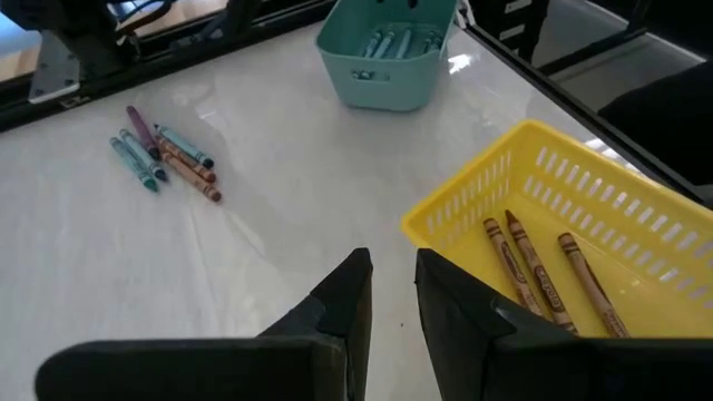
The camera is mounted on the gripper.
[request] if the hand moves 200 millimetres straight ahead, does it still fall short of the yellow tray at column 489, row 191
Reply YES or NO.
[reply] NO
[request] If the jaws kept going straight ahead, would they pass within 40 millimetres of the yellow tray at column 489, row 191? Reply YES or NO.
[reply] NO
